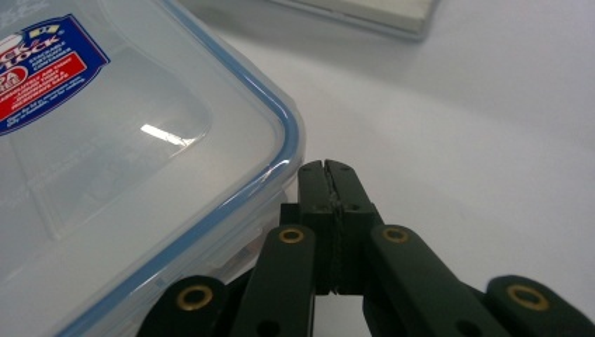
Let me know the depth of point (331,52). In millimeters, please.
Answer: 200 mm
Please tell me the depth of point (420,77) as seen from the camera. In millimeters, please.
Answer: 183 mm
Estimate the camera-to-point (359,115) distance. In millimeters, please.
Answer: 176 mm
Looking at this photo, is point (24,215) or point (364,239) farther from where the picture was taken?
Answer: point (24,215)
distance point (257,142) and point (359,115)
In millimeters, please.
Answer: 61 mm
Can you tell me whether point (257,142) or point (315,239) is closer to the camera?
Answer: point (315,239)
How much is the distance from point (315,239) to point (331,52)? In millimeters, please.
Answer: 160 mm
